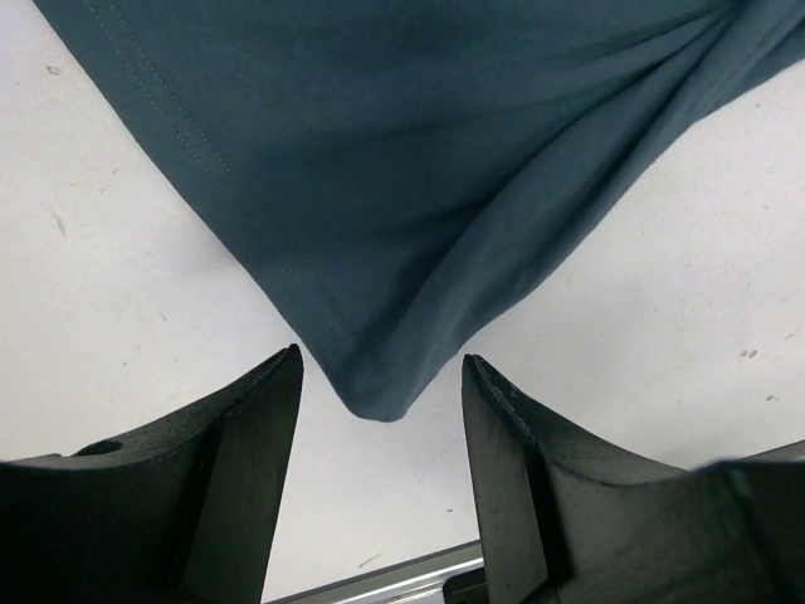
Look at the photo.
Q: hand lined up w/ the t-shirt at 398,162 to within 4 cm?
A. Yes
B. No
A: A
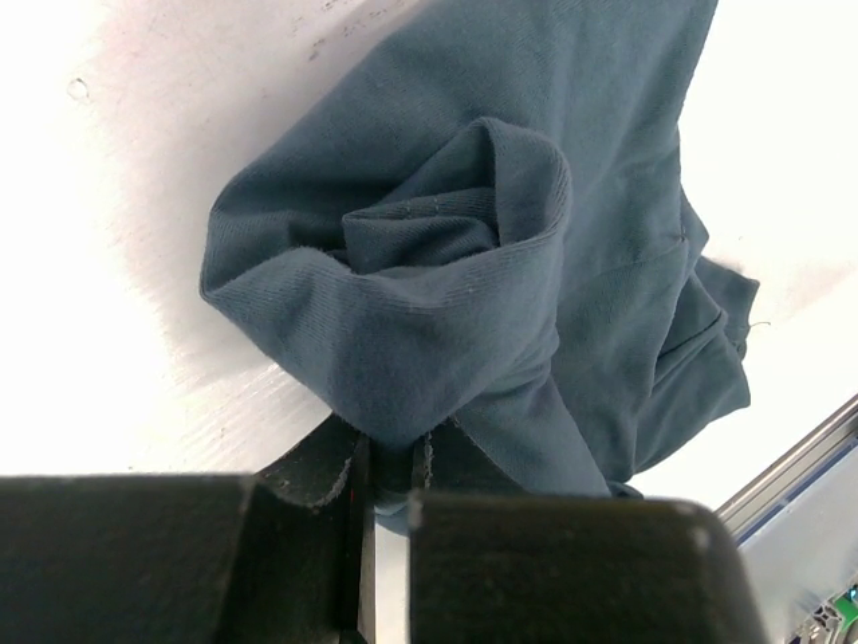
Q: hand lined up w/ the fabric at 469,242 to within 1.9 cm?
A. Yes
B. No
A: B
